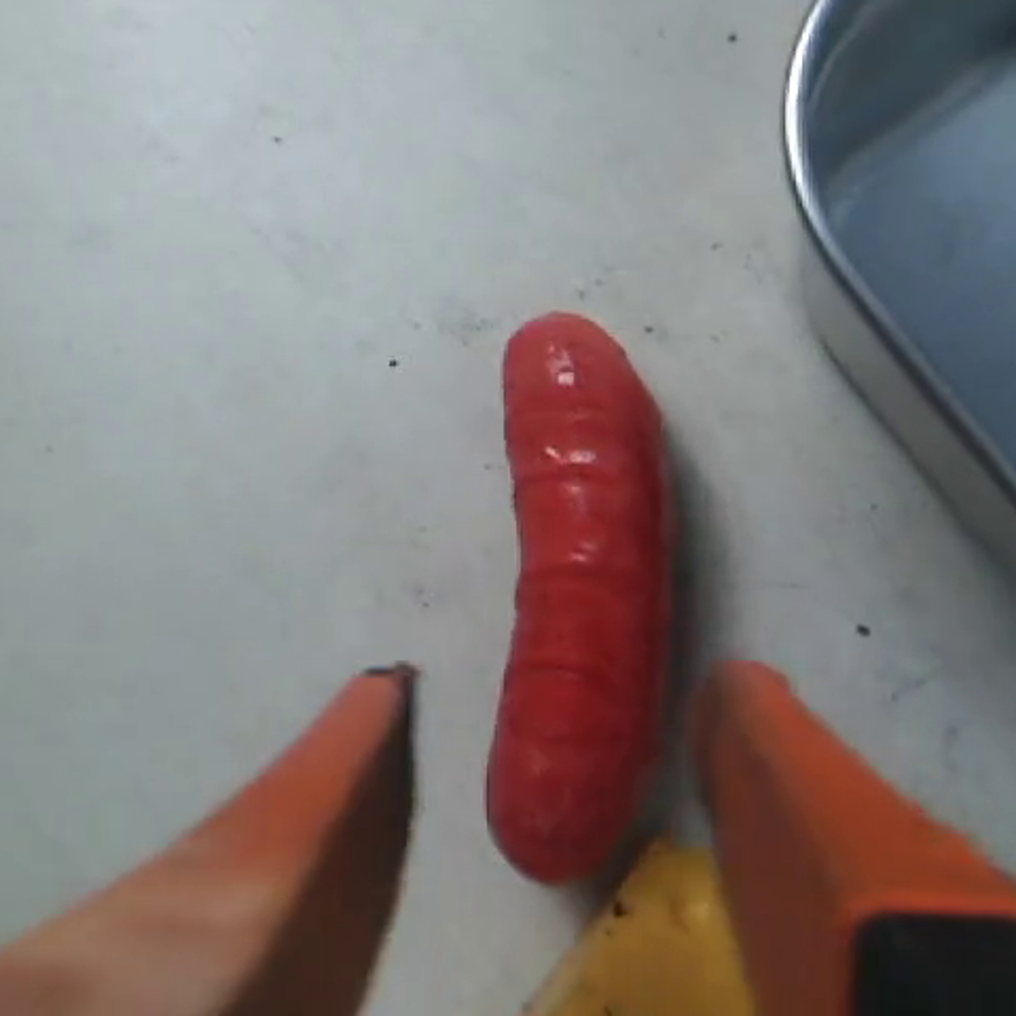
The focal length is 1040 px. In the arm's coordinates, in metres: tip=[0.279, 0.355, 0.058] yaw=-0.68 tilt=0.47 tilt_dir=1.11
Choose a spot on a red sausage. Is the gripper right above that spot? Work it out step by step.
Red sausage: at (581, 710)
Spot straight below the gripper: (591, 694)
Offset right in the image ≈ -0.002 m
Offset up in the image ≈ -0.003 m
Image right, in the arm's axes = (cos(yaw), sin(yaw)) = (cos(-0.68), sin(-0.68)) = (0.778, -0.629)
Image up, in the arm's axes = (-sin(yaw), cos(yaw)) = (0.629, 0.778)
Move = offset right * image right + offset up * image up = -0.002 * (0.778, -0.629) + (-0.003) * (0.629, 0.778) = (-0.003, -0.001) m
Goal = tip + move = (0.279, 0.355) + (-0.003, -0.001) = (0.276, 0.354) m
Length of the move = sqrt((-0.003)^2 + (-0.001)^2) = 0.003 m
Lined up (within 0.02 m)? 0.003 < 0.02, so yes
